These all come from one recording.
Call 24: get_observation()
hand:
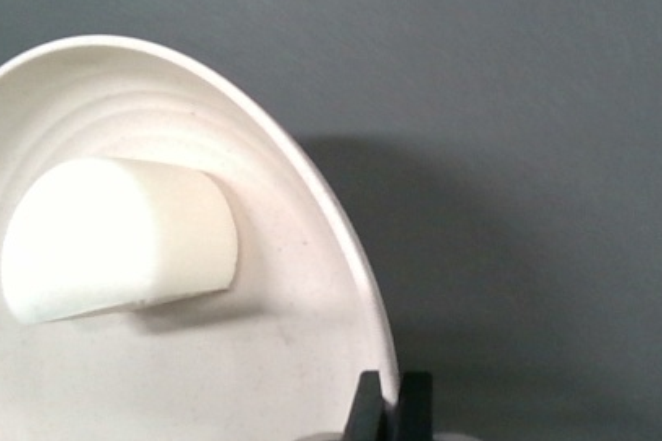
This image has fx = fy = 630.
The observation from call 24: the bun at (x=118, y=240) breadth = 4 cm
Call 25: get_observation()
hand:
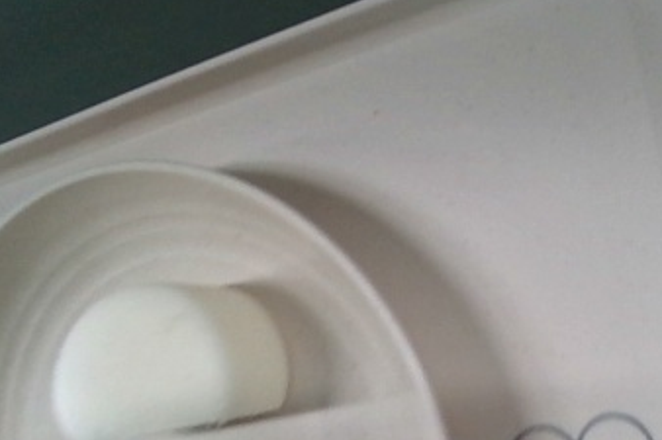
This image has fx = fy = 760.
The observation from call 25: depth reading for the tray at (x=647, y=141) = 18 cm
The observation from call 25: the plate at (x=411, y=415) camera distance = 21 cm
